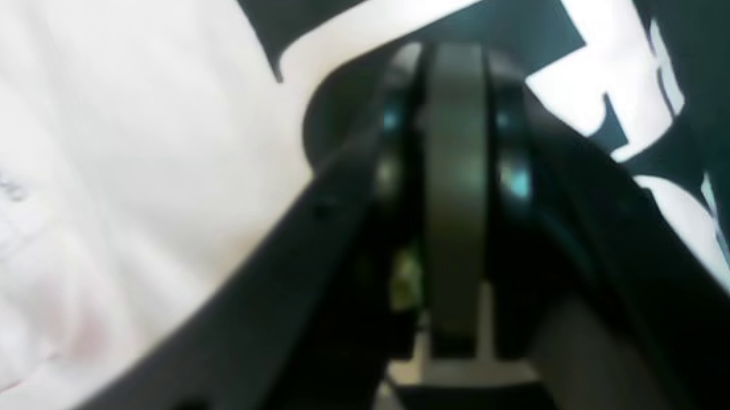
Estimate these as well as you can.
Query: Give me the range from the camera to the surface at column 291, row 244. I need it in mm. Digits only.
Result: 80
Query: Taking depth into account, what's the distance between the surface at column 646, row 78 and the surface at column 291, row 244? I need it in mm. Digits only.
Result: 98
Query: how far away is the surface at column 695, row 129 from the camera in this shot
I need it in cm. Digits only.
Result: 14.8
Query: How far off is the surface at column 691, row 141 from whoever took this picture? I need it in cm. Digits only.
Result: 14.8
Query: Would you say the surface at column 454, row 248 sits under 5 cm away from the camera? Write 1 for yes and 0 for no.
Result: 0
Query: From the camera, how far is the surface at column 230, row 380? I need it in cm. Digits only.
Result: 6.4
